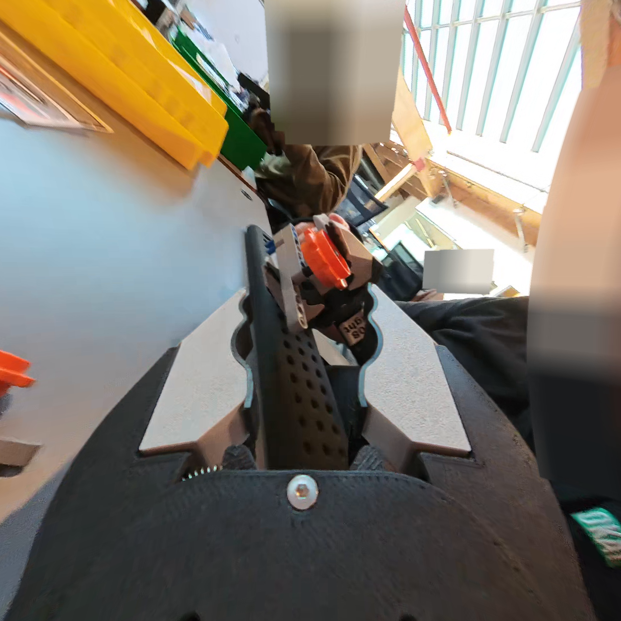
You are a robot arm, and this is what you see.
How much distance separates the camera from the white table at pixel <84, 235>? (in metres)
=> 0.199 metres
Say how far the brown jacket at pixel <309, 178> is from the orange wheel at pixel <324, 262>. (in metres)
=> 0.925 metres
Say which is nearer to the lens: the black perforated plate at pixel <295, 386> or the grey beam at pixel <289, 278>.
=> The grey beam
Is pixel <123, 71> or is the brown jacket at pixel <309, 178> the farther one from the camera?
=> The brown jacket at pixel <309, 178>
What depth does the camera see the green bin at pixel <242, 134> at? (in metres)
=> 0.688 metres
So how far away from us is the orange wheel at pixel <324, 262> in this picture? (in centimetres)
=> 13.6 centimetres
